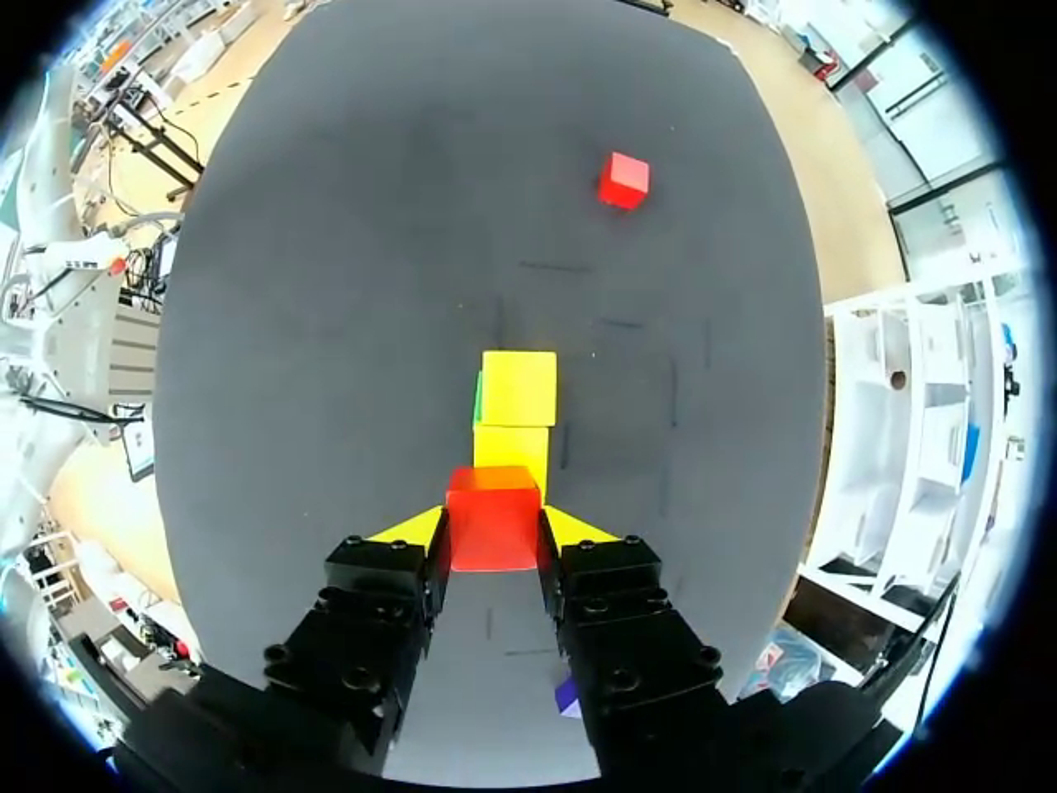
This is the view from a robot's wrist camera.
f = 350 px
Question: camera to the yellow cube at pixel (519, 380) distance pls
[centimetres] Leave out the unit.
Answer: 13.9

Question: Could you tell me the width of the yellow cube at pixel (519, 380)? [centimetres] Leave out the unit.
Answer: 2.9

